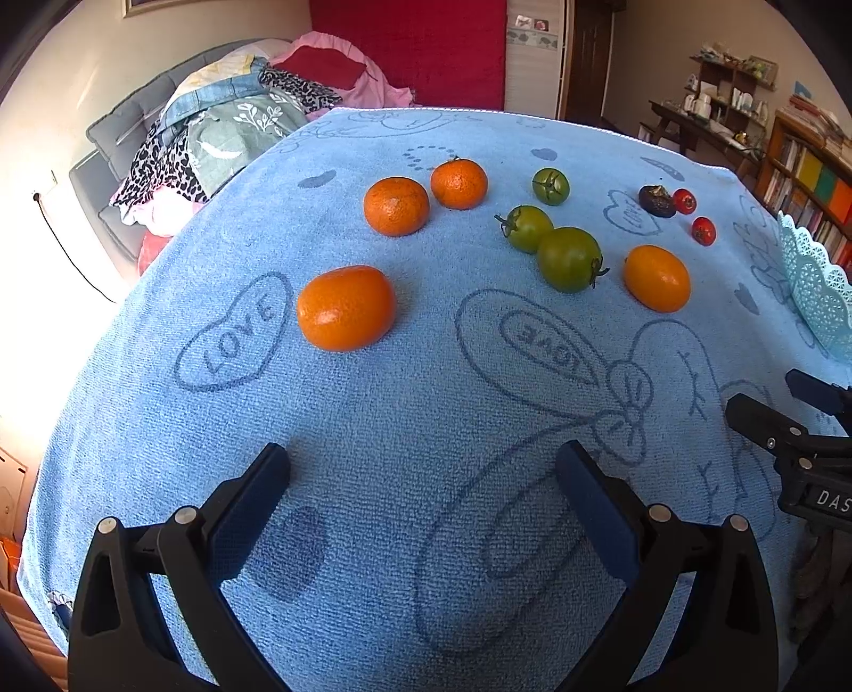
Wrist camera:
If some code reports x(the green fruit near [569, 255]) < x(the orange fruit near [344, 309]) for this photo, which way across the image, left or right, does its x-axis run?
left
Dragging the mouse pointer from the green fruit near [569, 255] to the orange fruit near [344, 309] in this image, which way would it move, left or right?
left
